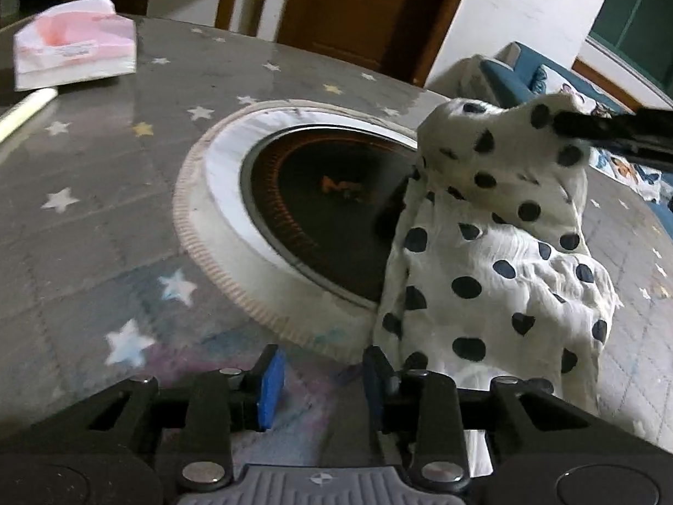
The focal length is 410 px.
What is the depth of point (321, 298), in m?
0.233
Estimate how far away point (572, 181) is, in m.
0.241
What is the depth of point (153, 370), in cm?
16.9
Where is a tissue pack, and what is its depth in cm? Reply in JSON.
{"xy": [77, 41], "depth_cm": 28.0}
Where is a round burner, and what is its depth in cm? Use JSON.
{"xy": [319, 188], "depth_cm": 31.4}
